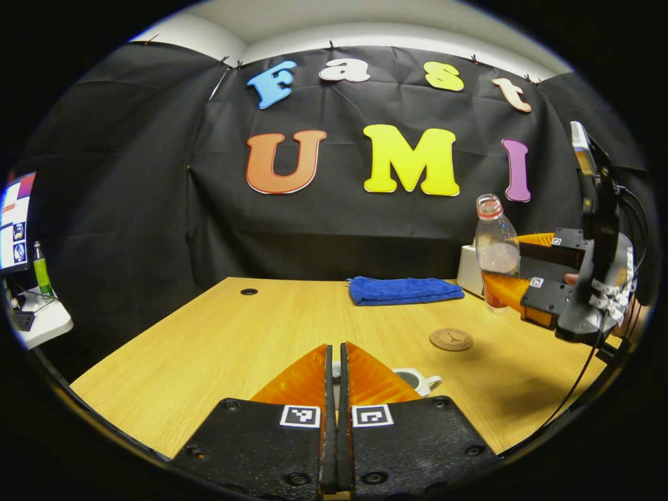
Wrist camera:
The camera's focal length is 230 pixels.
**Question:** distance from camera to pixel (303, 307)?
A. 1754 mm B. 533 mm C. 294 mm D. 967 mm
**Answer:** B

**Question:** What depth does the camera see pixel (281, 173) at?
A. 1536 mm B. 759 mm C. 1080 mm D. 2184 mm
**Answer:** B

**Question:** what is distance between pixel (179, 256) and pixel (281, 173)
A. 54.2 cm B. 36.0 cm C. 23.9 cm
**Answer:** A

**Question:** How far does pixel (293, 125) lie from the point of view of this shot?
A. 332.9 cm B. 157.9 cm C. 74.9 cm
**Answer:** C

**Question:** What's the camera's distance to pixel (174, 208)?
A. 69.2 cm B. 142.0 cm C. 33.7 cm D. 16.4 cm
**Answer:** A

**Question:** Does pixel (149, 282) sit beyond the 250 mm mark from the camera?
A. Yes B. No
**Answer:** A

